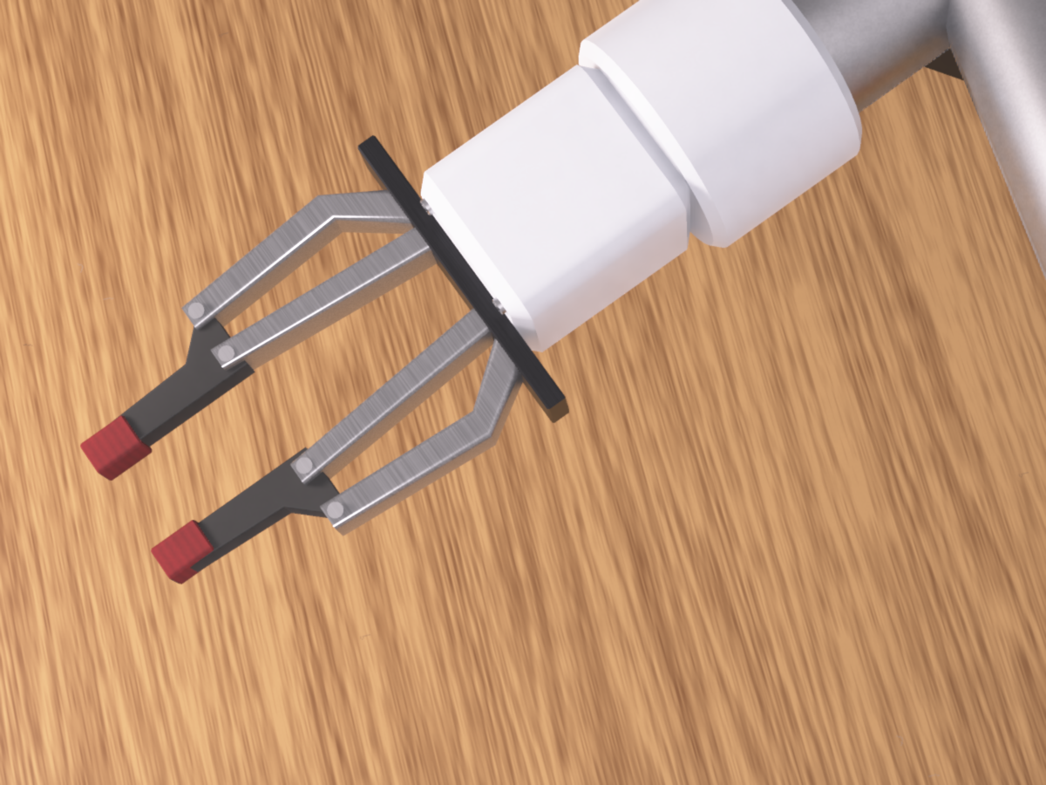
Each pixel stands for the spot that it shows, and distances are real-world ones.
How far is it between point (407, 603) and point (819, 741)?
6.28 inches

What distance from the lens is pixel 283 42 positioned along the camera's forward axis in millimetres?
956

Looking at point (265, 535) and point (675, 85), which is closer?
point (675, 85)

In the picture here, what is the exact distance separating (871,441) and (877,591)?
0.192ft

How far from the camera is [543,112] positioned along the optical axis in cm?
63.7

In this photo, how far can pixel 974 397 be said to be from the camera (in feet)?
2.97

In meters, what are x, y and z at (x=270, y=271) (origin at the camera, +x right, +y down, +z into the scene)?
(-0.070, -0.033, 0.656)

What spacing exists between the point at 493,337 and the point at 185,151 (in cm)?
32.8

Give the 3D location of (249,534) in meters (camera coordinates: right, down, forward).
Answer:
(-0.075, 0.039, 0.649)

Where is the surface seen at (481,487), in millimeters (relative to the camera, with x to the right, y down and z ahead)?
(-16, 36, 896)

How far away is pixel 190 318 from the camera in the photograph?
0.65m

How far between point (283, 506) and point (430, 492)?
0.25 meters

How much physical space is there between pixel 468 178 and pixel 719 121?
6.8 cm

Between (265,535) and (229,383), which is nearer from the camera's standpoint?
(229,383)

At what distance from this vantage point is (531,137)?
0.64 metres

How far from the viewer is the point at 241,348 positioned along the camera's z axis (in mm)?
650

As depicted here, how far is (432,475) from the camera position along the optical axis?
646 millimetres

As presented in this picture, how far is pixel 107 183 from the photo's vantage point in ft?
3.07

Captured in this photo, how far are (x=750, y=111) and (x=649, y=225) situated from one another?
4.0 centimetres

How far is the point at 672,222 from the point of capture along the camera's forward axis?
25.11 inches
